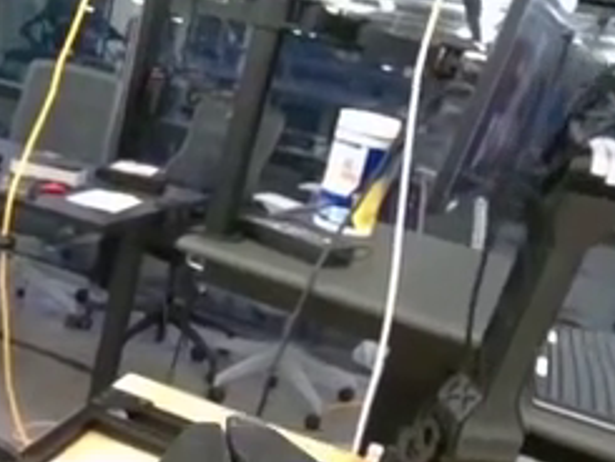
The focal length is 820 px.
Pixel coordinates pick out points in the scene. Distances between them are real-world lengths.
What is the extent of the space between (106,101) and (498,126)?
2465 millimetres

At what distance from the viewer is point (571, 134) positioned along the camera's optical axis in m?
0.70

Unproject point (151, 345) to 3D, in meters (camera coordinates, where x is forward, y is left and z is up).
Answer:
(3.309, 0.647, -0.472)

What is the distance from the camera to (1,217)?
6.977ft

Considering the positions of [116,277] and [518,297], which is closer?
[518,297]

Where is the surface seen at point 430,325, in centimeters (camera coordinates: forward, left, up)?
(113.1, -15.7, -12.7)

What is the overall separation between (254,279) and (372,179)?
40.4cm

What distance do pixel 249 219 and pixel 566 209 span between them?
713 mm

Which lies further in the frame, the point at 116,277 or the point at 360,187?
the point at 116,277

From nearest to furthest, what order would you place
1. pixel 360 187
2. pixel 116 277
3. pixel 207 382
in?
pixel 360 187
pixel 116 277
pixel 207 382

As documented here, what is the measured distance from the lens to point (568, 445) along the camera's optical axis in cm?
108.6

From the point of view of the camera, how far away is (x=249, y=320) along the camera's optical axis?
3.51 meters

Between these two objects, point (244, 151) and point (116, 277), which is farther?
point (116, 277)

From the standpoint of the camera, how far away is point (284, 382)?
11.068ft

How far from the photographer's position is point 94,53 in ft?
12.25

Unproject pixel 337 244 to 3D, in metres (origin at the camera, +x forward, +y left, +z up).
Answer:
(1.338, -0.041, -0.024)

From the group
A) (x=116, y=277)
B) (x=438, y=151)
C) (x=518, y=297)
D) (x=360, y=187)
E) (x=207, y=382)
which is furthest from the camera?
(x=207, y=382)

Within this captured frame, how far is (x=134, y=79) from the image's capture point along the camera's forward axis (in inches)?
143.55

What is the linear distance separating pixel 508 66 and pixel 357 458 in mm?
579

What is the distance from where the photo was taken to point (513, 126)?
1.39 meters

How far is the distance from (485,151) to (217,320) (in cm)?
235.6

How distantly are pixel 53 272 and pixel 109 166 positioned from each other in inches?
44.94

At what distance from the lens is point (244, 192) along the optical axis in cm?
134.2
